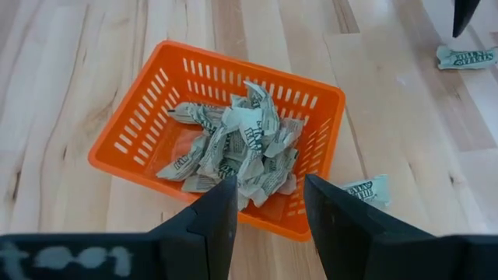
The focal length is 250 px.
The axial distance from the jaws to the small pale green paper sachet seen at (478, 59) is 178 mm.
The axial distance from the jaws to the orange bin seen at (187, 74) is 133 mm.
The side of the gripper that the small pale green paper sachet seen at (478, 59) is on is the right.
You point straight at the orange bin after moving 66 mm to the left and 36 mm up.
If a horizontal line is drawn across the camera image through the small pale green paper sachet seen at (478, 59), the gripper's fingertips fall below it.
